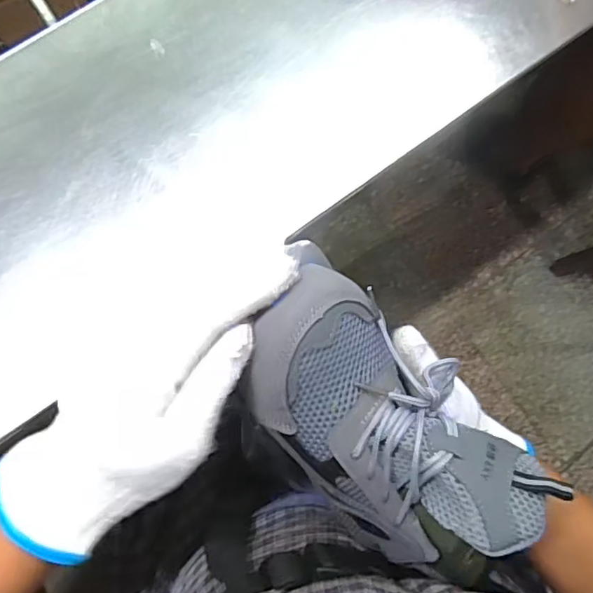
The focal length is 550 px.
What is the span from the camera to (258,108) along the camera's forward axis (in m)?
0.422

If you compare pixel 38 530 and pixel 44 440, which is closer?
pixel 38 530

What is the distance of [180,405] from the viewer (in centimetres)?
27.1

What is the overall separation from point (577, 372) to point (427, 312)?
34.2 centimetres

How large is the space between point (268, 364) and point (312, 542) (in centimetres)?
18.1

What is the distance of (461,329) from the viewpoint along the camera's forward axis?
115.1cm

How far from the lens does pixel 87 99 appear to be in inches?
16.30

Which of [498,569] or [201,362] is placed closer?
[201,362]

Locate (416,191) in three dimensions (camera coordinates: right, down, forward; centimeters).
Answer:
(25.7, -22.6, 116.2)

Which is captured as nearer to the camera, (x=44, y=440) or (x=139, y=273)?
(x=44, y=440)

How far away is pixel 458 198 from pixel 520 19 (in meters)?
0.742

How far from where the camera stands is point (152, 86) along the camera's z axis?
418 mm

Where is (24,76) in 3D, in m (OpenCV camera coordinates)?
(-0.206, -0.167, 0.416)

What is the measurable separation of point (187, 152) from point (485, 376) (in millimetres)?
911

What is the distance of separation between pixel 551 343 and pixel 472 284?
0.211 meters

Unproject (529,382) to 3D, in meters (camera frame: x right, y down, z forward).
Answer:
(0.490, 0.179, 1.153)

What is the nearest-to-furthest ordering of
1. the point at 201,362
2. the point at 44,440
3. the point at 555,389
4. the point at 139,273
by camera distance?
the point at 201,362 < the point at 44,440 < the point at 139,273 < the point at 555,389

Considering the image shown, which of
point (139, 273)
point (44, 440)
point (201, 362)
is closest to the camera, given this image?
point (201, 362)

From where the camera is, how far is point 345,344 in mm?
307

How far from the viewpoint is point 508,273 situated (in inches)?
46.12

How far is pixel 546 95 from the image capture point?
103.5cm

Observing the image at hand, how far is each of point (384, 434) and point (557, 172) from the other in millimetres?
1100

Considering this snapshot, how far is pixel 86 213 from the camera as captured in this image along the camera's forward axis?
1.331ft
